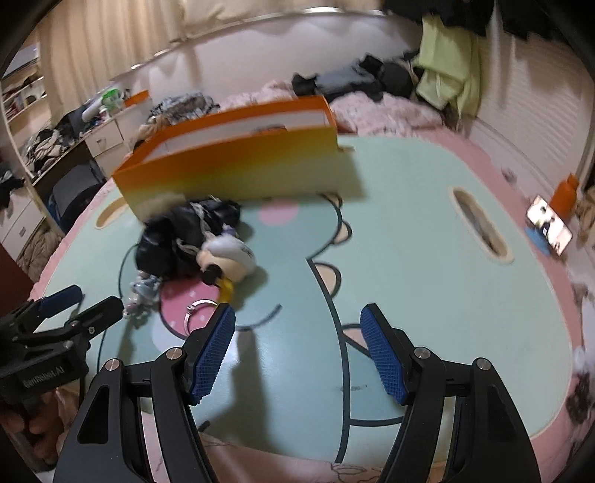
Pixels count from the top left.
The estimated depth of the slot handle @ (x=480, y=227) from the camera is 16.3cm.
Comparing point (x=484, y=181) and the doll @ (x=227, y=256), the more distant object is point (x=484, y=181).
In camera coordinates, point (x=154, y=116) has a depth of 104.7cm.
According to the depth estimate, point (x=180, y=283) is 15.3cm from the camera.
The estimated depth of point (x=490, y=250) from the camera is 13.7cm.
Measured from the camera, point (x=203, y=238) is 14.5cm away.
